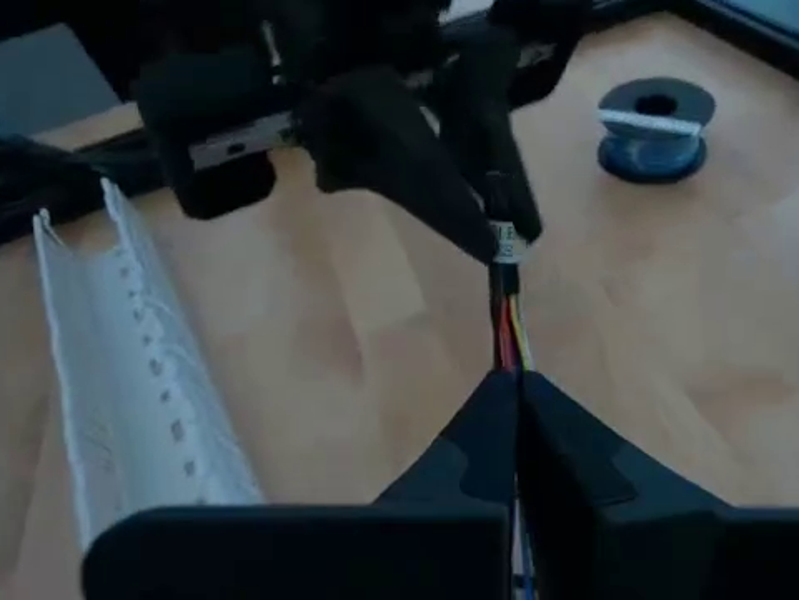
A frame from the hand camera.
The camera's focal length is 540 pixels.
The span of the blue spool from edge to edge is 5.2 cm.
